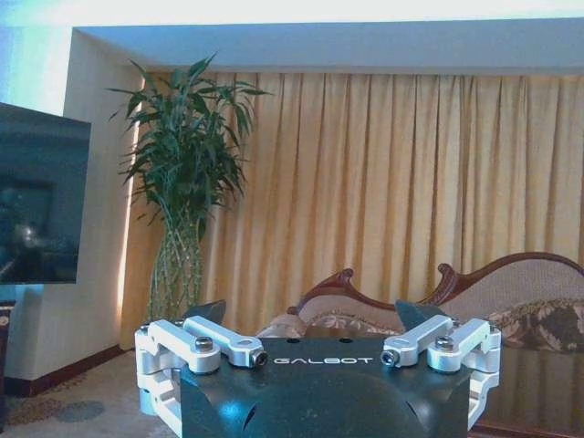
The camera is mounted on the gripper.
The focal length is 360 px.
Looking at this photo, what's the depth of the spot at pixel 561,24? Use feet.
Around 6.1 feet
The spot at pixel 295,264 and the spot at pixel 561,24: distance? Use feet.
Around 7.0 feet
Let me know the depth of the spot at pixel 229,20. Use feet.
Around 6.8 feet
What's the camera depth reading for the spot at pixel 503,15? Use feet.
Around 6.1 feet
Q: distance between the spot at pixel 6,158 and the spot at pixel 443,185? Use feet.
Around 8.8 feet
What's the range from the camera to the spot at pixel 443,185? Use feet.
Around 8.5 feet
